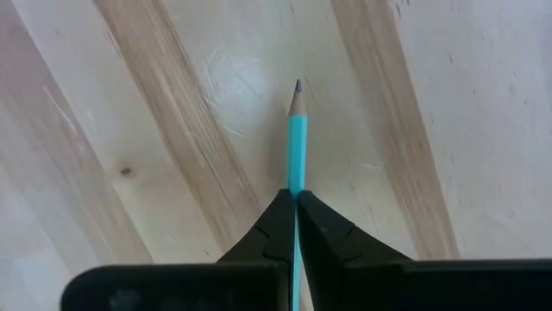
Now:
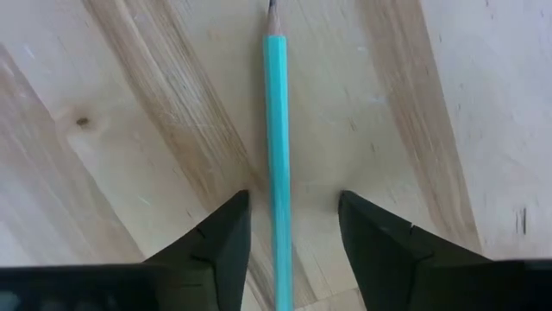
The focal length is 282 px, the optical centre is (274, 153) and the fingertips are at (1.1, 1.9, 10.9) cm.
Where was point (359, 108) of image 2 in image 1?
[359, 172]
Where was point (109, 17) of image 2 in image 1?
[154, 92]
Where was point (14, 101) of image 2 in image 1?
[75, 152]
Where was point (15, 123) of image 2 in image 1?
[74, 169]
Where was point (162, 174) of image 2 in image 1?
[186, 216]
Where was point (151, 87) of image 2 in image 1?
[182, 147]
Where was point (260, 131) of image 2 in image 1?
[271, 186]
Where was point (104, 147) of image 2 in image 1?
[141, 192]
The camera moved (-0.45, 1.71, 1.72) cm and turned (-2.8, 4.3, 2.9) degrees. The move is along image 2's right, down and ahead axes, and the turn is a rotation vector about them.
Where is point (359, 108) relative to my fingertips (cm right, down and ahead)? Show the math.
Same point in image 1: (359, 172)
Lens distortion: small
With the camera's turn undone = (359, 172) rotated by (2.8, -4.3, -2.9) degrees = (337, 154)
Shift in y = 154 − 108 = 46 px
Pixels from centre = 154 − 153 = 1 px
Depth = (focal length × move down − pixels from centre × move ahead) / shift = (282 × 1.71 − 1 × 1.72) / 46 = (482.22 − 1.72) / 46 = 480.5 / 46 = 10.4 cm
Right of the camera = (x − centre x) × depth / focal length = (359 − 274) × 10.4 / 282 = 3.1 cm
Down from the camera = (y − centre y) × depth / focal length = (108 − 153) × 10.4 / 282 = -1.7 cm
From the fingertips = (right, down, depth) − fingertips = (3.1, -1.7, 10.4) − (1.1, 1.9, 10.9) = (2.0, -3.6, -0.5) cm
Between the fingers? no
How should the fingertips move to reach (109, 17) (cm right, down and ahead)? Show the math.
Same point in image 1: (154, 92)
Lens distortion: small
With the camera's turn undone = (154, 92) rotated by (2.8, -4.3, -2.9) degrees = (123, 82)
Shift in y = 82 − 17 = 65 px
Pixels from centre = 82 − 153 = -71 px
Depth = (focal length × move down − pixels from centre × move ahead) / shift = (282 × 1.71 − (-71) × 1.72) / 65 = (482.22 − (-122.12)) / 65 = 604.34 / 65 = 9.3 cm
Right of the camera = (x − centre x) × depth / focal length = (109 − 274) × 9.3 / 282 = -5.4 cm
Down from the camera = (y − centre y) × depth / focal length = (17 − 153) × 9.3 / 282 = -4.5 cm
From the fingertips = (right, down, depth) − fingertips = (-5.4, -4.5, 9.3) − (1.1, 1.9, 10.9) = (-6.5, -6.4, -1.6) cm
Between the fingers? no
